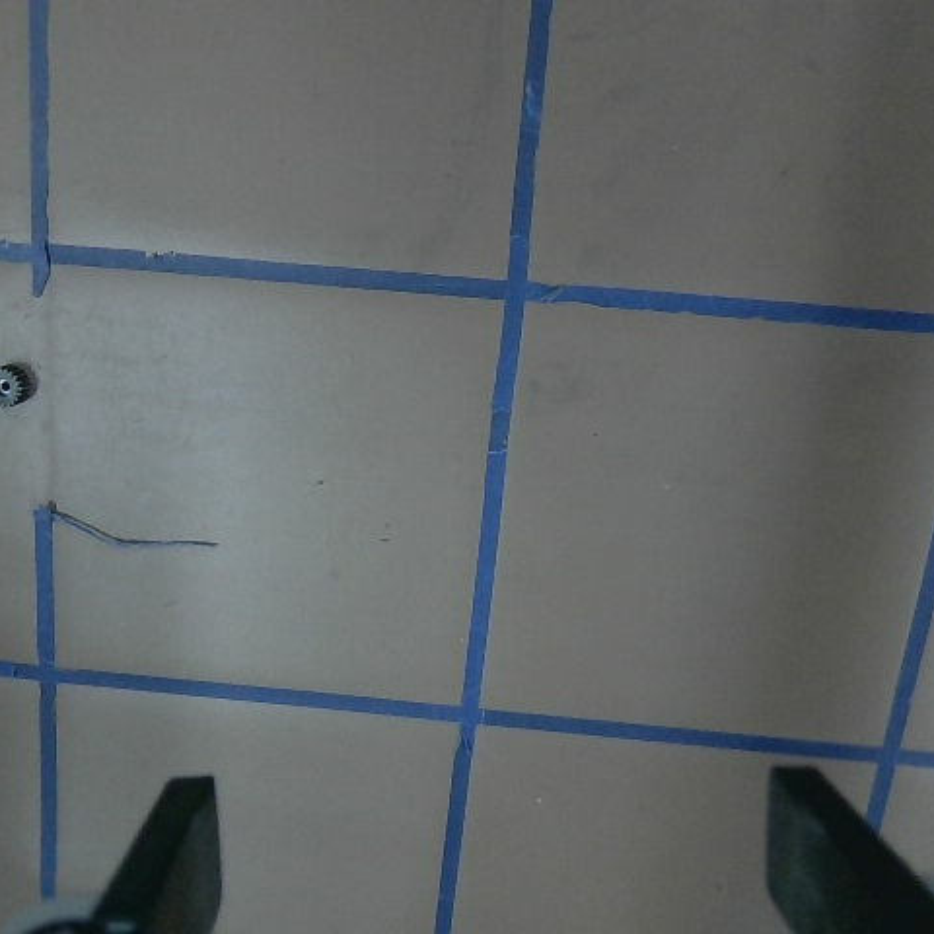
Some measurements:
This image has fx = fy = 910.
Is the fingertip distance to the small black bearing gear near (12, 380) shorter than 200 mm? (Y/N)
N.
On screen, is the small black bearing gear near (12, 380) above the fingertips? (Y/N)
Y.
